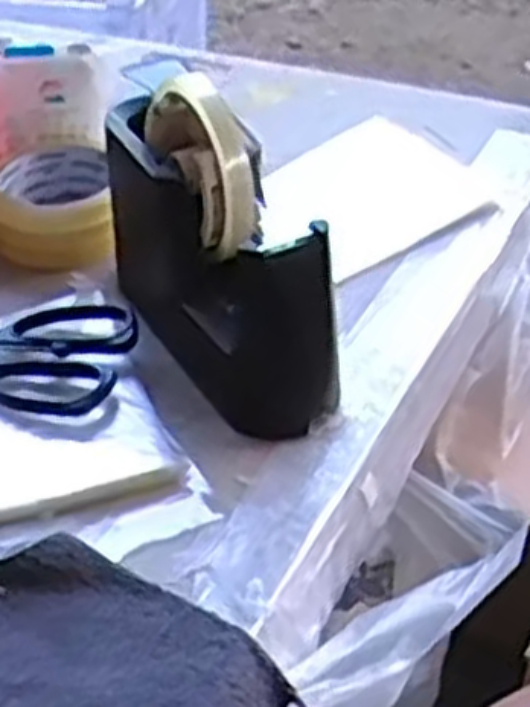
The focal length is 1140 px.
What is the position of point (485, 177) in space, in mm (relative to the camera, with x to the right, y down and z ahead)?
(139, -112, 739)

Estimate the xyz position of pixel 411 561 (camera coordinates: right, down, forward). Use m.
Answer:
(0.081, 0.116, 0.638)

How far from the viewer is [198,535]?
505 millimetres

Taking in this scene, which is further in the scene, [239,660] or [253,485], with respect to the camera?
[253,485]

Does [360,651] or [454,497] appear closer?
[360,651]

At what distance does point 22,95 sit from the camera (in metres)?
0.727

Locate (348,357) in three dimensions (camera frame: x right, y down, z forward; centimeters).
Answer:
(4.3, 0.2, 60.4)

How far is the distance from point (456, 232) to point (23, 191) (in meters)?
0.281

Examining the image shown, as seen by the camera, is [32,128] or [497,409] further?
[32,128]

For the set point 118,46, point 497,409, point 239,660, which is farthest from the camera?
point 118,46

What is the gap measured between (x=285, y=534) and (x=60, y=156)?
0.349m

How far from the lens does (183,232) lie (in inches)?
22.48

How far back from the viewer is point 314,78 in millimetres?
860

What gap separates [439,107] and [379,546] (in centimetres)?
31.4

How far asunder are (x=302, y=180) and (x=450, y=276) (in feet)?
0.504

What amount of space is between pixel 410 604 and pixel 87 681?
0.552ft

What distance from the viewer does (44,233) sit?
68.9cm

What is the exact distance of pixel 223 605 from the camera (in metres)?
0.470

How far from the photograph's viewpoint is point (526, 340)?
0.687 m

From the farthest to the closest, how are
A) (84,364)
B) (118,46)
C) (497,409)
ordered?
(118,46) → (497,409) → (84,364)

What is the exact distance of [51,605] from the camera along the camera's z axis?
1.543ft

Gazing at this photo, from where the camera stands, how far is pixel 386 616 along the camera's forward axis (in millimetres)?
525

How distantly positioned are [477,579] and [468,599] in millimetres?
18
